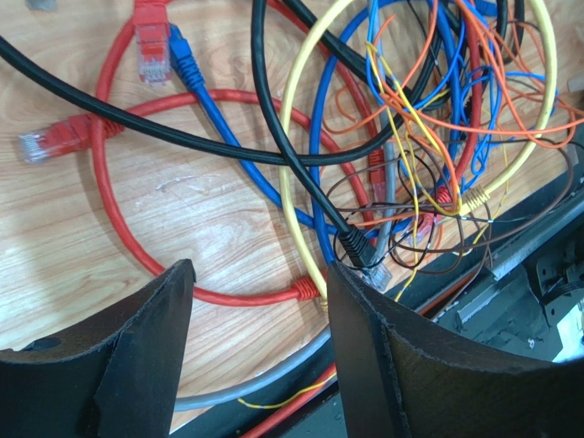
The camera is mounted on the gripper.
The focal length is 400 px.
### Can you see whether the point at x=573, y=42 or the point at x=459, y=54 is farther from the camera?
the point at x=573, y=42

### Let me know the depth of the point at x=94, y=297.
174 millimeters

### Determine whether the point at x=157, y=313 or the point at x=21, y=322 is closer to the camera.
the point at x=157, y=313

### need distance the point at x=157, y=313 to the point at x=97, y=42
145 millimeters

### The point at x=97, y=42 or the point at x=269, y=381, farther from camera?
the point at x=269, y=381

